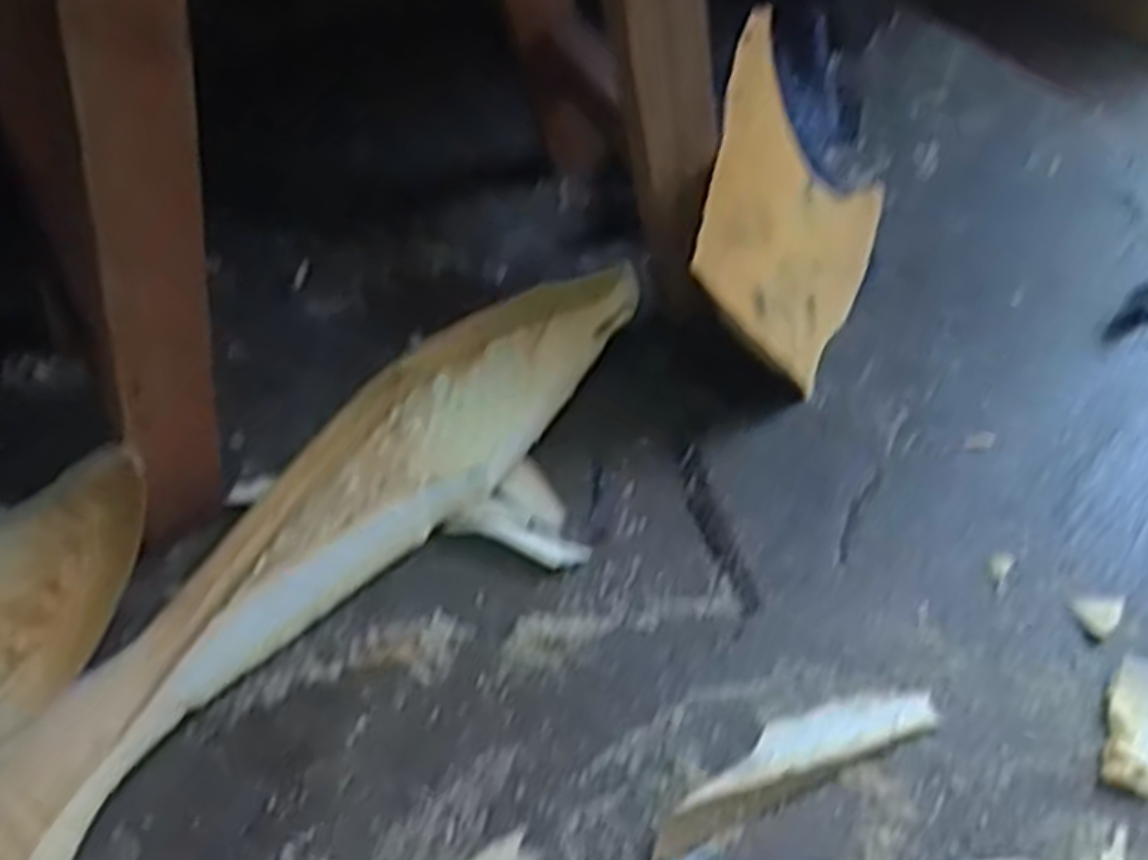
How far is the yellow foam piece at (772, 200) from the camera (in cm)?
82.2
